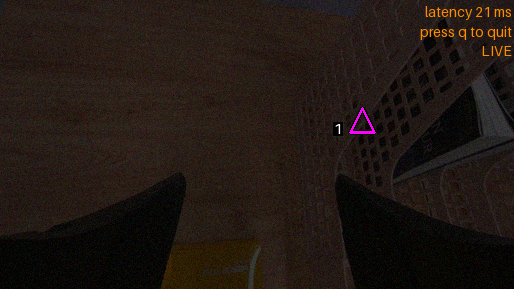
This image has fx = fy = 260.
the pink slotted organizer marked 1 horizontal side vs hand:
right
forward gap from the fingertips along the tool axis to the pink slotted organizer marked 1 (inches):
3.8
